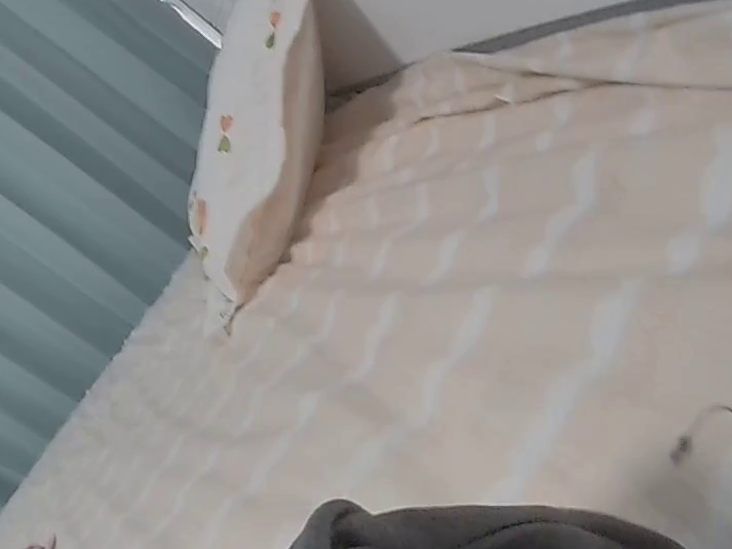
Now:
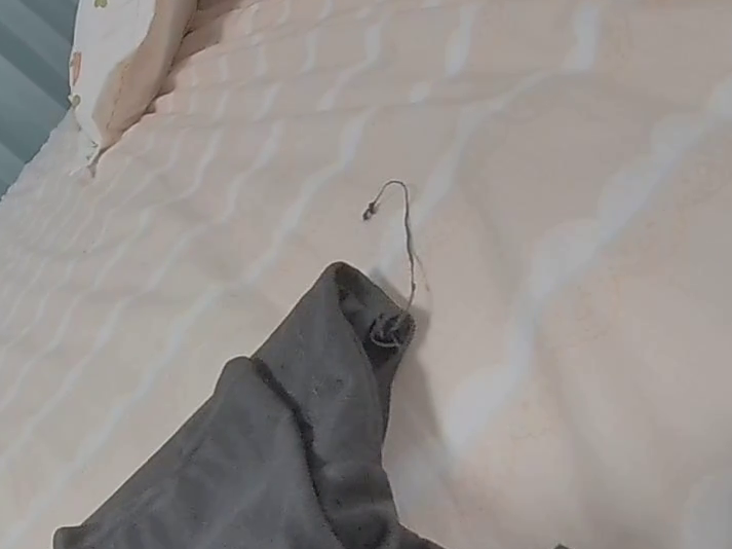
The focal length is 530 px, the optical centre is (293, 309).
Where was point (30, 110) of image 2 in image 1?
[151, 252]
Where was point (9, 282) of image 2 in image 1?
[139, 451]
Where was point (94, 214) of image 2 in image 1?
[237, 387]
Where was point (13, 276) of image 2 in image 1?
[143, 445]
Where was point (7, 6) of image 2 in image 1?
[122, 150]
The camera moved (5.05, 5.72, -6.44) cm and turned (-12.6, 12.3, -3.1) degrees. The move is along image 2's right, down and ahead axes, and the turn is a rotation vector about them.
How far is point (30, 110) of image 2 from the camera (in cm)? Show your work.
In image 1: (151, 252)
Lens distortion: too large to triangulate
Estimated depth ≈ 143.4 cm
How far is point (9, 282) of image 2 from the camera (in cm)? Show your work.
In image 1: (139, 451)
Lens distortion: too large to triangulate
Estimated depth ≈ 61.3 cm
